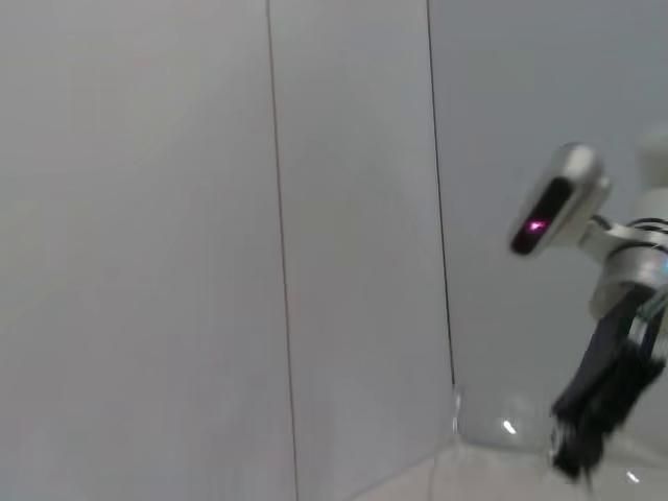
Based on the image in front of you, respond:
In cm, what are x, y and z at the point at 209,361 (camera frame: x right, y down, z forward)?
(-9.9, 9.1, 53.4)

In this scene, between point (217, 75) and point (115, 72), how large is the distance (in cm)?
10.6

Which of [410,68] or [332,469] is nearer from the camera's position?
[332,469]

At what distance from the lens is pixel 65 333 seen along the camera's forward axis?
1.469 feet

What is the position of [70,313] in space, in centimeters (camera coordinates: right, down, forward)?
(-18.0, 4.2, 45.0)

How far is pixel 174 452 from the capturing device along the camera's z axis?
0.51m

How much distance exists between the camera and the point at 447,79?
3.034 ft

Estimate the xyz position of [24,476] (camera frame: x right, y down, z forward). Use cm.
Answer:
(-19.9, 14.7, 42.2)

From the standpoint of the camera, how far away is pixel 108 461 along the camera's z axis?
1.537ft

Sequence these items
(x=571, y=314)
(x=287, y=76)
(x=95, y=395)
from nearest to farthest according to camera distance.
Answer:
(x=95, y=395), (x=287, y=76), (x=571, y=314)

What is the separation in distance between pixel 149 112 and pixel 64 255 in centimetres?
13.4

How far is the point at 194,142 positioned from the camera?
0.54m

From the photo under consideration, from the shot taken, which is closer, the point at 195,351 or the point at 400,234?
the point at 195,351

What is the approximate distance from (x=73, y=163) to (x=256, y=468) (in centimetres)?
30.3

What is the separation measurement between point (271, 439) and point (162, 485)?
0.12 metres

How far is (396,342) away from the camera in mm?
790

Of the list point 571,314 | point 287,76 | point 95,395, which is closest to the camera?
point 95,395

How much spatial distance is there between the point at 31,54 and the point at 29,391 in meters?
0.23

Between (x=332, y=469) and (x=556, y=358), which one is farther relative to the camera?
(x=556, y=358)

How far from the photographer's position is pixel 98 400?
46.6cm

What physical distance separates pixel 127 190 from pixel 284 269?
18.8cm

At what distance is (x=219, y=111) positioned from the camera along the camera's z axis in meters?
0.56

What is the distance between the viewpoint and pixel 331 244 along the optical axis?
68.9cm
